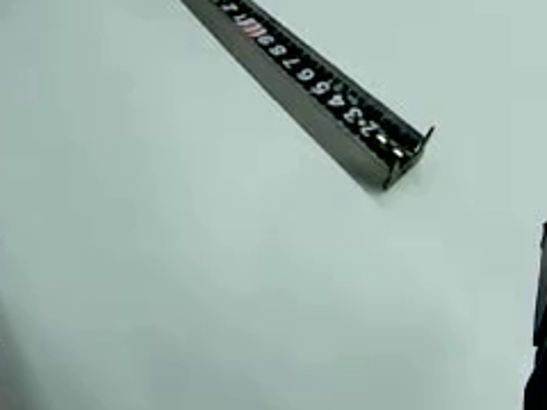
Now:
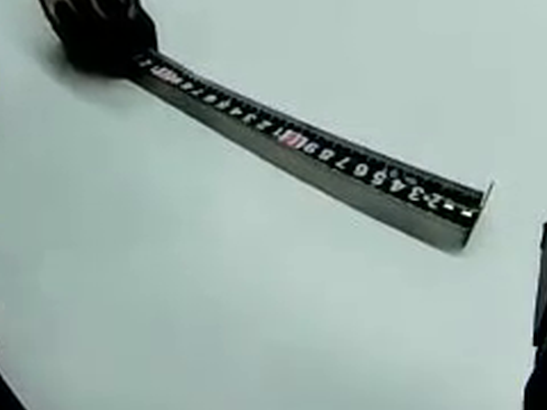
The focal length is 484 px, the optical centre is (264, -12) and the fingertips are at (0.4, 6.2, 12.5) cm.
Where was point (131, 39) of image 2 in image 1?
out of view
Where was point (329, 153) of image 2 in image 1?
[281, 50]
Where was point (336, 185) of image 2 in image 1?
[276, 84]
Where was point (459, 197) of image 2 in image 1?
[396, 132]
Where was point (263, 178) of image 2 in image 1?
[213, 60]
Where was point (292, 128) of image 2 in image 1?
[255, 17]
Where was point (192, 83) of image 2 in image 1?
out of view
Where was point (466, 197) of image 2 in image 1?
[403, 134]
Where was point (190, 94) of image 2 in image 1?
out of view
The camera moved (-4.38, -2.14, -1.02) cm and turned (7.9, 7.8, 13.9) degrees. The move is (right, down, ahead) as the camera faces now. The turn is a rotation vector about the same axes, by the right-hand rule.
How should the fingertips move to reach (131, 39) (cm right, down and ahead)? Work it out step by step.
Same point in image 1: out of view, so can't triangulate
Depth by eye: about 30.7 cm
Right of the camera: about -8.7 cm
Down from the camera: about 3.3 cm
From the fingertips = (right, down, depth) - fingertips = (-8.7, 3.3, 30.7) - (0.4, 6.2, 12.5) = (-9.1, -2.9, 18.2) cm
Between the fingers? no
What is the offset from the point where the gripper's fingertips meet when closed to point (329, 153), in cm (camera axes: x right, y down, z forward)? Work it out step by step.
Same point in image 1: (281, 50)
Lens distortion: small
With the camera's turn undone = (281, 50) rotated by (-7.9, -7.8, -13.9) degrees = (238, 121)
Parallax in x = 238 - 329 = -91 px
Pixels from centre = 238 - 264 = -26 px
Depth = (focal length * move right - pixels from centre * move ahead) / parallax = (484 * (-4.38) - (-26) * (-1.02)) / (-91) = (-2119.92 - 26.52) / (-91) = -2146.44 / (-91) = 23.6 cm
Right of the camera: about 3.3 cm
Down from the camera: about 8.4 cm
From the fingertips = (right, down, depth) - fingertips = (3.3, 8.4, 23.6) - (0.4, 6.2, 12.5) = (2.9, 2.2, 11.1) cm
Between the fingers? no
